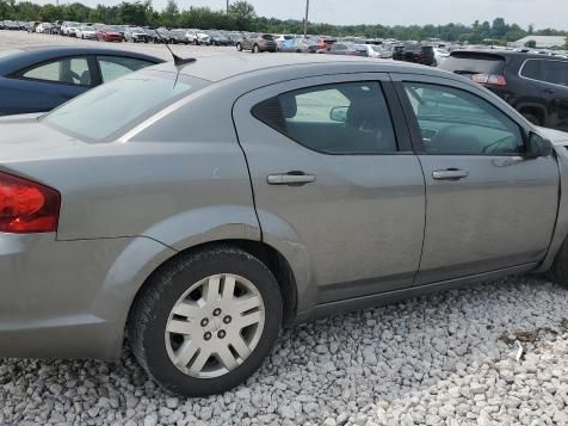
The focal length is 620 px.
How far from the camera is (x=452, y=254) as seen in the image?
11.8ft

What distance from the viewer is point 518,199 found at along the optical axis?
3.81m

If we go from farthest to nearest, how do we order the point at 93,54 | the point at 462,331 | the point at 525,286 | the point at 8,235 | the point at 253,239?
the point at 93,54
the point at 525,286
the point at 462,331
the point at 253,239
the point at 8,235

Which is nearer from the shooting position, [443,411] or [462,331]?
[443,411]

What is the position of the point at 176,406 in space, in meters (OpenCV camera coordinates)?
(-0.51, 0.91, 2.88)

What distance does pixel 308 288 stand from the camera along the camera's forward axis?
3.13 meters

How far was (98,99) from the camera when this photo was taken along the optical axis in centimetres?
343

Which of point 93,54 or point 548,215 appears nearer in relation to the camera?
point 548,215

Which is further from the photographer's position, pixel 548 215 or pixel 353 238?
pixel 548 215

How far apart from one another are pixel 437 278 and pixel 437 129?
870 mm

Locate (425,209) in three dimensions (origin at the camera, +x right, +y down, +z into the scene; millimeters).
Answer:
(776, -19, 3399)

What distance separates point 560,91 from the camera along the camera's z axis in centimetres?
963

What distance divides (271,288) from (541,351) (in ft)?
5.62

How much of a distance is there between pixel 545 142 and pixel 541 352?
51.5 inches

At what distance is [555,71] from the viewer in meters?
9.78

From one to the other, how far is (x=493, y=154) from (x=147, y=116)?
82.8 inches

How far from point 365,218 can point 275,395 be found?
100 cm

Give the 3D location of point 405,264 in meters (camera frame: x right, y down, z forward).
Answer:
(0.67, 0.29, 3.43)

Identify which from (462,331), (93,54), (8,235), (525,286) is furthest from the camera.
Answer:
(93,54)

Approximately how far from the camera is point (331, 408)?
293 centimetres

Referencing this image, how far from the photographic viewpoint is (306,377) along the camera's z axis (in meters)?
3.19

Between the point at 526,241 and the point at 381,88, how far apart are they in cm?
145

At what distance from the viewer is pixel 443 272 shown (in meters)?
3.64
